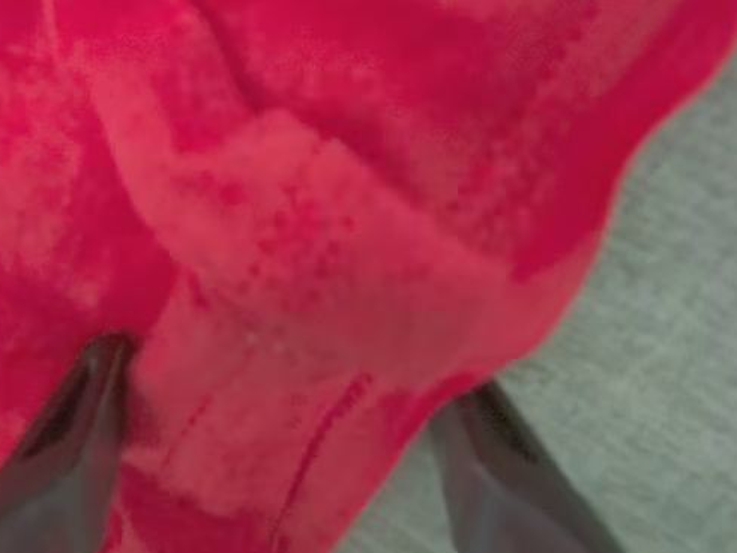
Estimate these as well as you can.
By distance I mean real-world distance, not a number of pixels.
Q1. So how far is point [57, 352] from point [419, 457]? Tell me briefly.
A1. About 51 mm.

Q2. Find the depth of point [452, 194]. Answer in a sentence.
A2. I'd estimate 88 mm.

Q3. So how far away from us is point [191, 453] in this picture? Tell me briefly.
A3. 94 mm from the camera.

